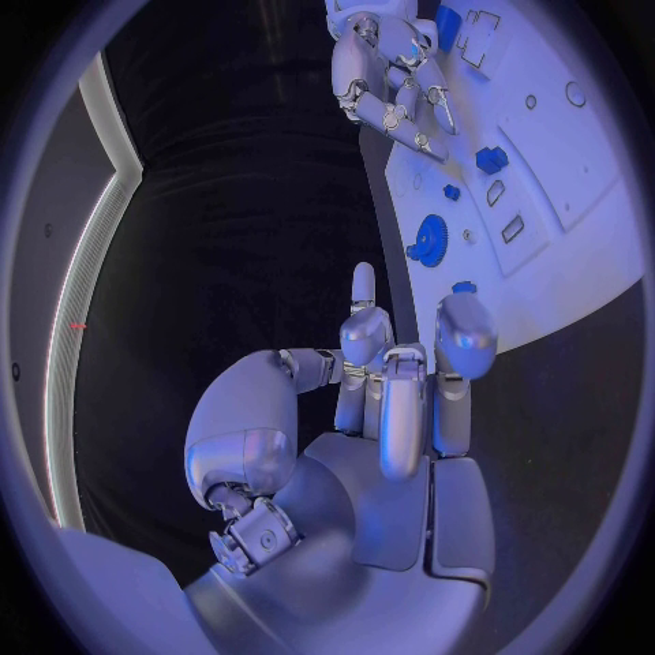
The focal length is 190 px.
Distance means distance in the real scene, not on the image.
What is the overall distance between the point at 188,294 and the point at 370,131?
0.865m

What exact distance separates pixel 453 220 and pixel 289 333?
0.619 meters

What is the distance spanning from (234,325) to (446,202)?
738mm

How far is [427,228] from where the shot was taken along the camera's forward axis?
8.66 inches

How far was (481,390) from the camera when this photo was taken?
153mm

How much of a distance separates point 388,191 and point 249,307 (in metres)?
0.597

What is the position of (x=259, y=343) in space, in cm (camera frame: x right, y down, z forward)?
(-26.8, 4.6, 68.6)

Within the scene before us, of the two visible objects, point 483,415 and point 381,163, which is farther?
point 381,163

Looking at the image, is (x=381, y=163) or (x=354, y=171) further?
(x=354, y=171)

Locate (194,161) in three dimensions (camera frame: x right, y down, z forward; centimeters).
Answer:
(-88.0, -87.0, 83.2)

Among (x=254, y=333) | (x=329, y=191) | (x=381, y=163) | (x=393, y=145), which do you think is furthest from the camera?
(x=329, y=191)

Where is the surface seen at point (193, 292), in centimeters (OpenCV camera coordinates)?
(-60.7, -12.7, 69.2)

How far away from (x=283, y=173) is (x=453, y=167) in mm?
930

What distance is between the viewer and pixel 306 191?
83.0 centimetres

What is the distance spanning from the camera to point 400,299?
36.2cm

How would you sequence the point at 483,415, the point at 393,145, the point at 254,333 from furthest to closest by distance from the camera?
the point at 254,333
the point at 393,145
the point at 483,415

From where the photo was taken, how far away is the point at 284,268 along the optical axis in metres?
0.750

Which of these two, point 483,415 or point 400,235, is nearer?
point 483,415

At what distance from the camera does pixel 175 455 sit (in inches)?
20.71

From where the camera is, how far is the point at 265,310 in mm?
711

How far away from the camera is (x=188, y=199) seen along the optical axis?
2.574 feet

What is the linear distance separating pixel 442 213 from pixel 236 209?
0.914m

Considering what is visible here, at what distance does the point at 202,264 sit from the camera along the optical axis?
72.1cm
